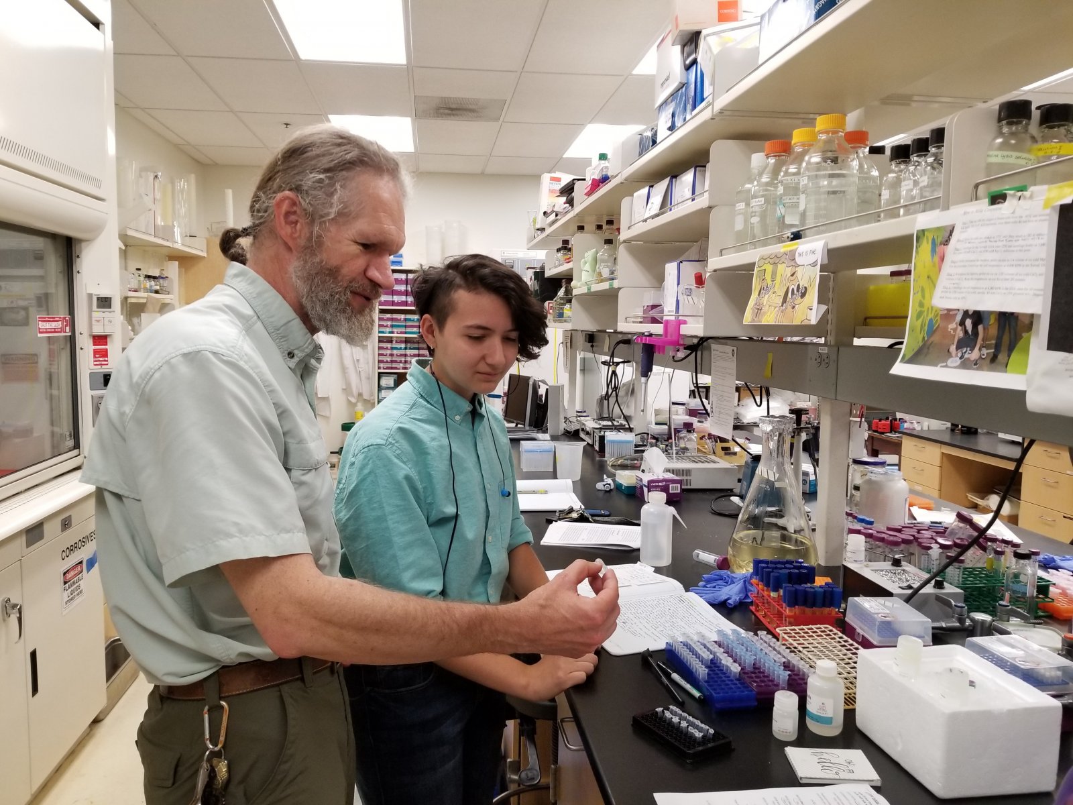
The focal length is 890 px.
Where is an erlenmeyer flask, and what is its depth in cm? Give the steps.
Pixel: (772, 506)
Edges: (767, 558), (781, 416)
Size in pixels = sqrt((781 - 767)**2 + (558 - 416)**2) = 143 px
True size ~ 30.9 cm
Distance from the camera = focal length * true size / size in pixels = 890 * 30.9 / 143 = 192.3 cm
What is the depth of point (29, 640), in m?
2.422
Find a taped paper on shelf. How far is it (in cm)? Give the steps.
Pixel: (957, 327)
Edges: (917, 219), (992, 386)
Size in pixels = sqrt((992 - 917)**2 + (386 - 219)**2) = 183 px
True size ~ 23.8 cm
Distance from the camera = focal length * true size / size in pixels = 890 * 23.8 / 183 = 115.7 cm
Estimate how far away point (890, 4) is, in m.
1.238
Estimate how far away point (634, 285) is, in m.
2.677
